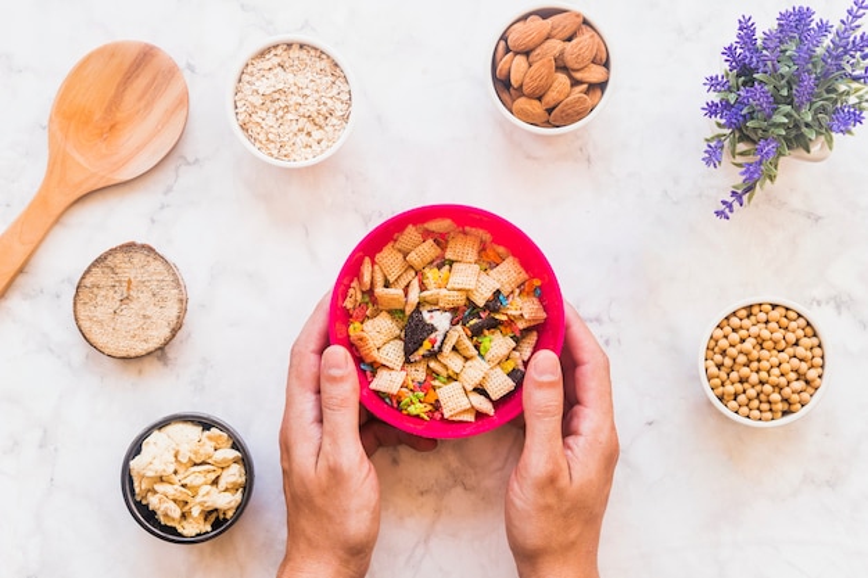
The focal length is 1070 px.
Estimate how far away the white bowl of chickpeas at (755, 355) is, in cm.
66.8
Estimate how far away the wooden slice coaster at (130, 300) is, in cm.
68.2
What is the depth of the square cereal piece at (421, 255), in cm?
65.0
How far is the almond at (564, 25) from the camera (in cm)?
65.6
